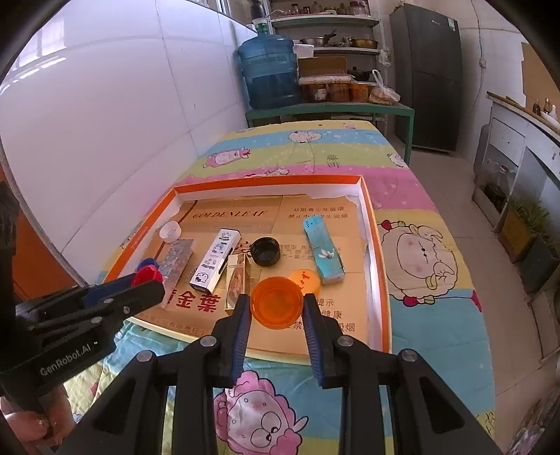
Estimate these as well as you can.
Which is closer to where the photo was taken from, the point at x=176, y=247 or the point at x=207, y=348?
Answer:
The point at x=207, y=348
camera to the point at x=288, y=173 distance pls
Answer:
Roughly 0.360 metres
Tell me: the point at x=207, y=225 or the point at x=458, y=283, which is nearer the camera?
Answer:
The point at x=458, y=283
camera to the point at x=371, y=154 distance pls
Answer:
Roughly 0.386 metres
